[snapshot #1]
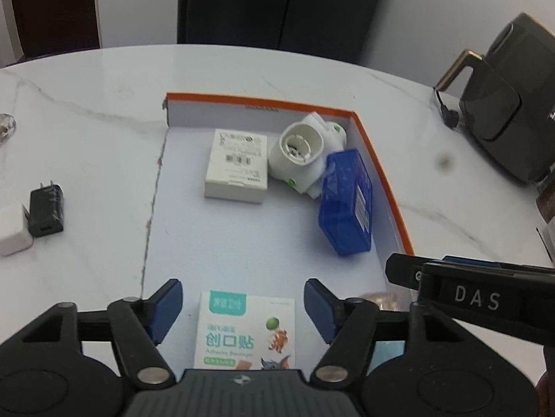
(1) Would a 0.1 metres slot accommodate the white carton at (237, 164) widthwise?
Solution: yes
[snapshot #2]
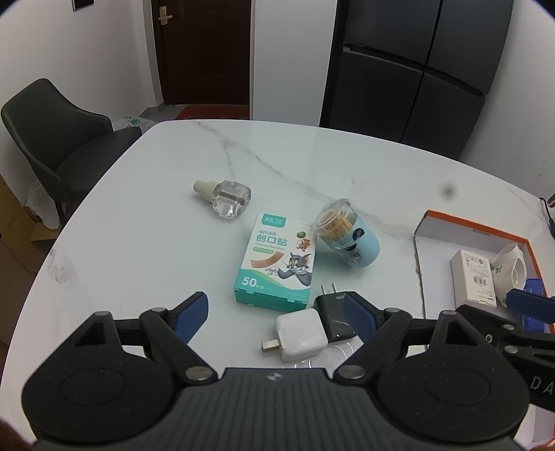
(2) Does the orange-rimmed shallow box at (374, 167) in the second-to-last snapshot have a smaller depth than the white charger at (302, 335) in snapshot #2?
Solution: no
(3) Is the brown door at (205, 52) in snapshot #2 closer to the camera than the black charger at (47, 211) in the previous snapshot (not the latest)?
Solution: no
